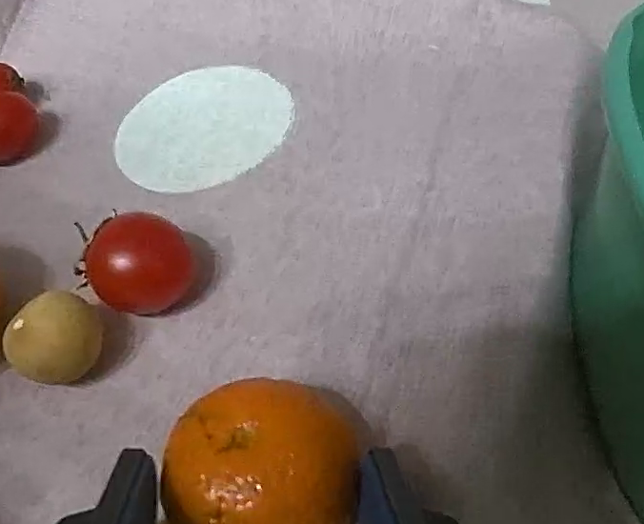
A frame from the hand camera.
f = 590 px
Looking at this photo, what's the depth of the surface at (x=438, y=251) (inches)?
6.1
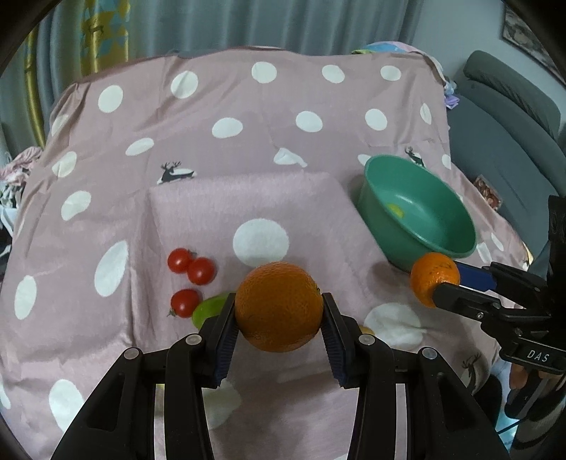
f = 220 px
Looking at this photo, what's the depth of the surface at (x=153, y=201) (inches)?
9.8
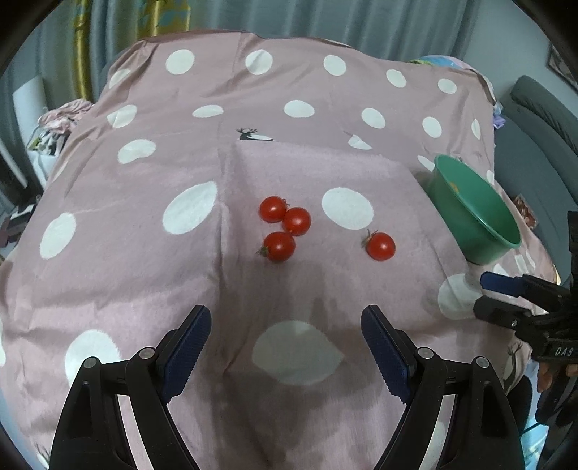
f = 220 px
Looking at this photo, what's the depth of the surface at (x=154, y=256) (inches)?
7.1
